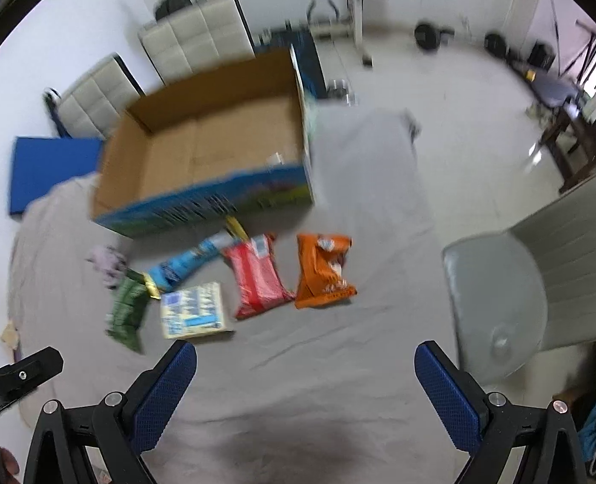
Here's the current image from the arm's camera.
The orange packet at 322,270 is how far from the camera? A rough figure will do. -> I'd say 334 mm.
is the spot at pixel 104,191 more distant from the lens than the spot at pixel 300,445 -> Yes.
From where this photo was taken, how far away is the spot at pixel 107,136? A rough figure will do. -> It's roughly 828 mm from the lens.
Camera-to-spot at pixel 378,361 range? A rough figure will do. -> I'd say 306 mm.
